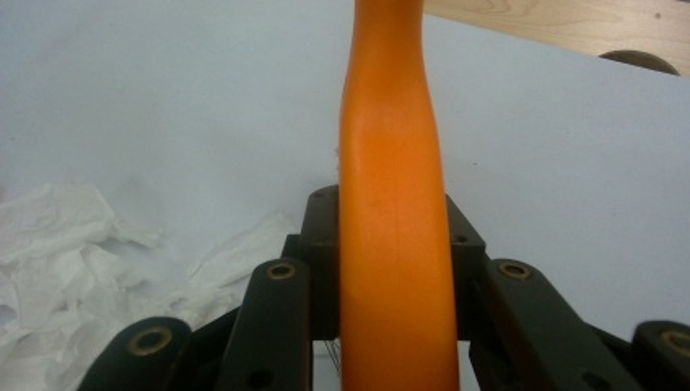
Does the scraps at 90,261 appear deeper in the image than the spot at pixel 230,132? no
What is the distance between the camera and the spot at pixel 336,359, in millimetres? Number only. 140
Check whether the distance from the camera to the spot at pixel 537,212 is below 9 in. yes
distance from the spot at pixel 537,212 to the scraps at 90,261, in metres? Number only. 0.205
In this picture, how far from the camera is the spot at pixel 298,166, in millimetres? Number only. 194
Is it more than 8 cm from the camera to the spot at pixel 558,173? yes
